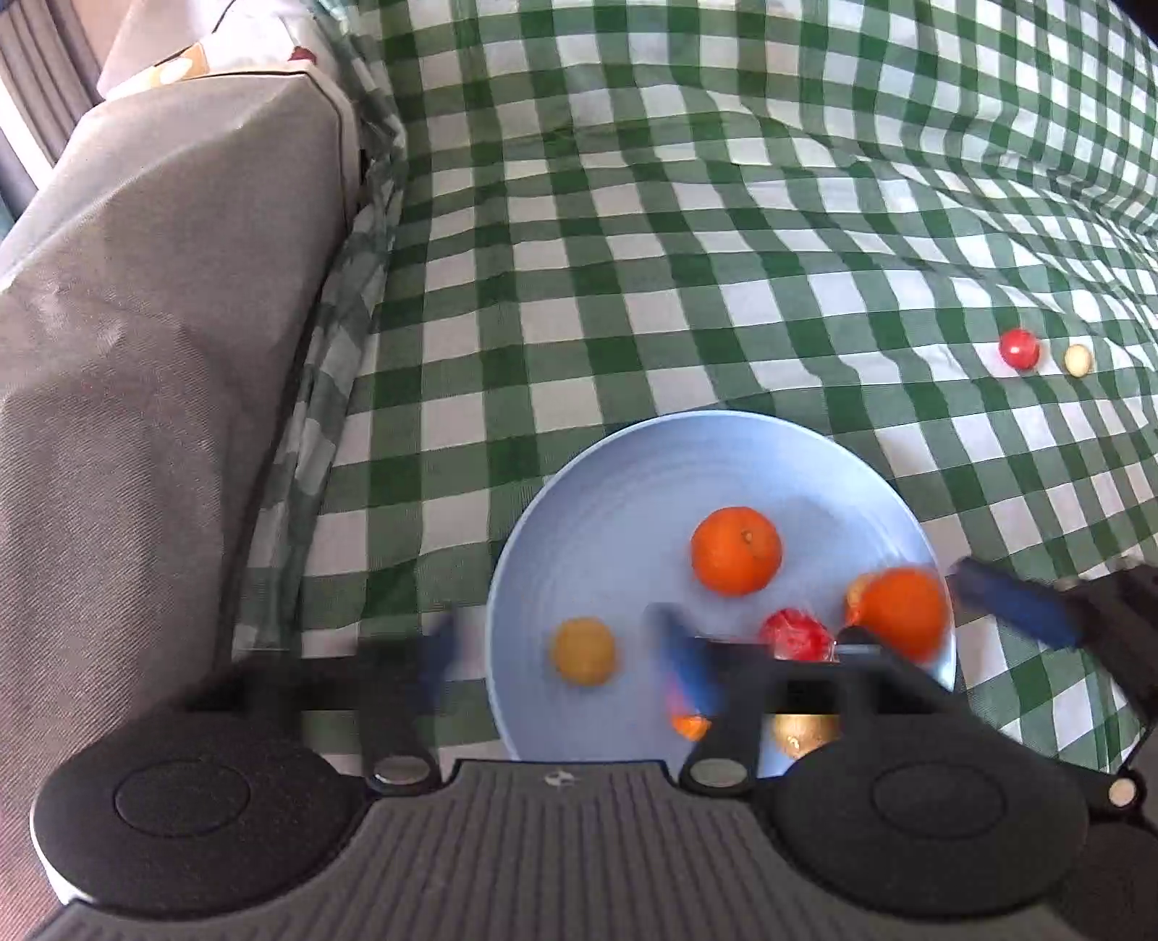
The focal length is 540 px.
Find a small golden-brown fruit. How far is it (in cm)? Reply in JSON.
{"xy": [583, 650], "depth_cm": 19.5}
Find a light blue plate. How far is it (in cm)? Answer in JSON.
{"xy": [623, 500], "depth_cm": 22.9}
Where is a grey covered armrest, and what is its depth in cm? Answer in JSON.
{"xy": [160, 348], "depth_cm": 16.4}
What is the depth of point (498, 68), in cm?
34.2
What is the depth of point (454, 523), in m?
0.24
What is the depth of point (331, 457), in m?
0.26
